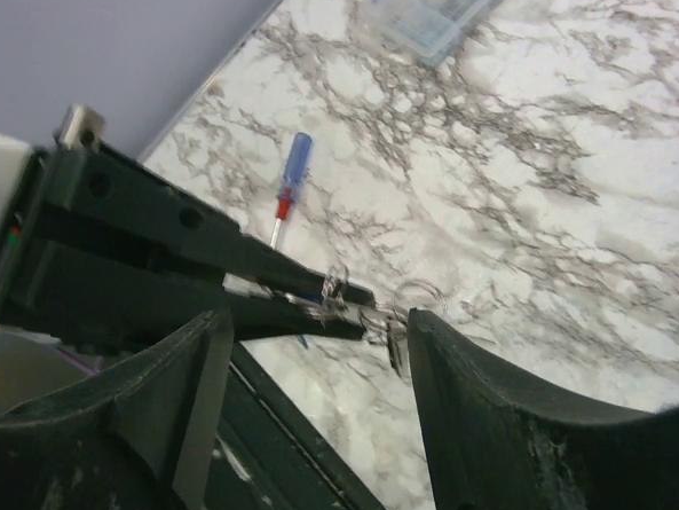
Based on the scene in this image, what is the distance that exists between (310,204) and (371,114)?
142 millimetres

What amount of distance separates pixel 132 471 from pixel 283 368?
1.502 feet

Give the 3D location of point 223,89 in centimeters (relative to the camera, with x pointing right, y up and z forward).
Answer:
(-17.8, 25.3, 69.0)

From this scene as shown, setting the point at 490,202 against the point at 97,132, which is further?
the point at 490,202

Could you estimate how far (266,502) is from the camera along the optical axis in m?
0.484

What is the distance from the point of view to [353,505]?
1.498 ft

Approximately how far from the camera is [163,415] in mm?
90

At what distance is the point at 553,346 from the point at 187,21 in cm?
66.8

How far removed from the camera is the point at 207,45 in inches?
28.43

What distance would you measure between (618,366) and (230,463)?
42.0 cm

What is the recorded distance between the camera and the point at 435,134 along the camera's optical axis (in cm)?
54.6

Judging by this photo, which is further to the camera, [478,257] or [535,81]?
[535,81]

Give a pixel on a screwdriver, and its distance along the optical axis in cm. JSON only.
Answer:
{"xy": [291, 185], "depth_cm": 57.9}

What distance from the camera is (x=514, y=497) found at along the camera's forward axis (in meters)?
0.063

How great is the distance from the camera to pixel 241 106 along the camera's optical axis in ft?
2.191

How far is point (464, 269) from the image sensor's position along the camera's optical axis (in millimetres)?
487

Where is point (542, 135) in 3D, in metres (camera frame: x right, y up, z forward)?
(0.227, 0.133, 0.502)

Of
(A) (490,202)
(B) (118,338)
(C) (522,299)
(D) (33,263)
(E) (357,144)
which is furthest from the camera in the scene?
(E) (357,144)
